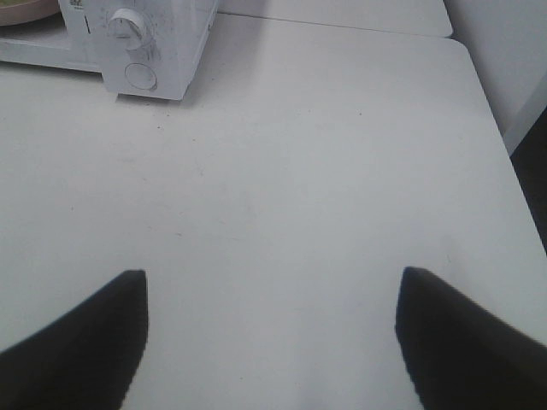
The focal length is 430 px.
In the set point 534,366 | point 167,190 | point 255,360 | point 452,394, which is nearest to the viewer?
point 534,366

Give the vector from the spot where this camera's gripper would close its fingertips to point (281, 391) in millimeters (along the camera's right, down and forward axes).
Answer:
(6, 121, 202)

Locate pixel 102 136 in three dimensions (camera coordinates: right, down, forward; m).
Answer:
(-0.194, -0.059, 0.488)

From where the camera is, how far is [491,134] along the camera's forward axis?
0.535 meters

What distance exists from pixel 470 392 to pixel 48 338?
8.2cm

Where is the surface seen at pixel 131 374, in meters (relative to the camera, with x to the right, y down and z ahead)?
(-0.035, 0.046, 0.107)

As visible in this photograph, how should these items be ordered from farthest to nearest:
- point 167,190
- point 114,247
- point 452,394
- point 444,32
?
point 444,32, point 167,190, point 114,247, point 452,394

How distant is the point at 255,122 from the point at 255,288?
0.727 feet

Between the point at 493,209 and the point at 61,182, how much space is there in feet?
1.475

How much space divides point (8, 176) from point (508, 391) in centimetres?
48.5

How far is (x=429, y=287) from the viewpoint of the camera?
4.05 inches

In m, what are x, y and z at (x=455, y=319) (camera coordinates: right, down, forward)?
(0.038, 0.027, 0.090)

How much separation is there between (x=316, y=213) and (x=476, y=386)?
1.153ft

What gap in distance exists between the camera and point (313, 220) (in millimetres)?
427

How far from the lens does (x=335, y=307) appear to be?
36.8cm

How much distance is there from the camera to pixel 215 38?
63.4cm

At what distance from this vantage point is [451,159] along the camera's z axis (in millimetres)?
500

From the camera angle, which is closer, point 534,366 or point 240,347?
point 534,366

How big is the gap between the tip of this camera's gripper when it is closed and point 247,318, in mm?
250

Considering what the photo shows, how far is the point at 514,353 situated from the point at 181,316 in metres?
0.314

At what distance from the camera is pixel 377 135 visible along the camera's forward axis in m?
0.519

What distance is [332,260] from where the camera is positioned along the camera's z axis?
39.8 cm

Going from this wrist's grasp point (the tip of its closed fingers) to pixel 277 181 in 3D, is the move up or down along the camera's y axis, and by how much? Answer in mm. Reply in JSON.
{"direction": "up", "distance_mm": 39}

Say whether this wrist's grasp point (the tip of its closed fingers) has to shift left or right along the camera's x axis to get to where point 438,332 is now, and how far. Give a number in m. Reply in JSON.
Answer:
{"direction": "right", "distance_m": 0.037}

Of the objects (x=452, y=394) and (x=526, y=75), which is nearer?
(x=452, y=394)

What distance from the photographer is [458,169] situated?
490mm

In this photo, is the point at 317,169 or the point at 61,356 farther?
the point at 317,169
